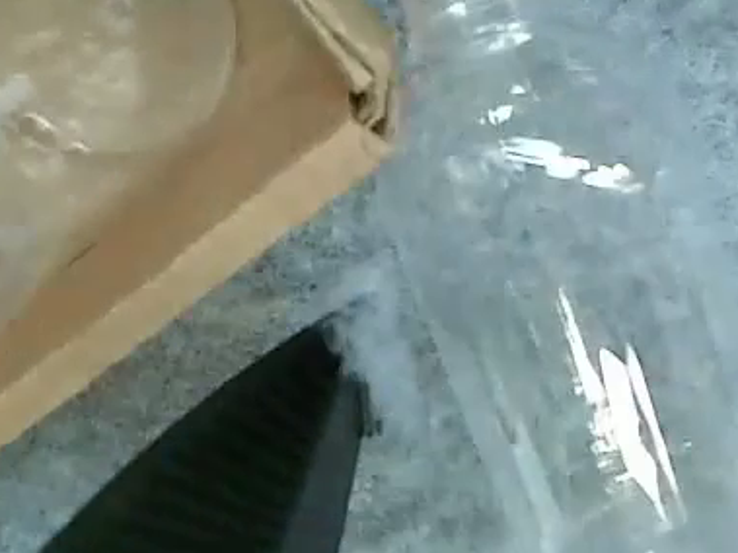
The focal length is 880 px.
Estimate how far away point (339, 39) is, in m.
0.090
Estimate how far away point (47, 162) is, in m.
0.141
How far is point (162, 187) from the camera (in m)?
0.136
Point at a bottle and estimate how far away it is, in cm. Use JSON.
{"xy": [590, 349], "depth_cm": 14.2}
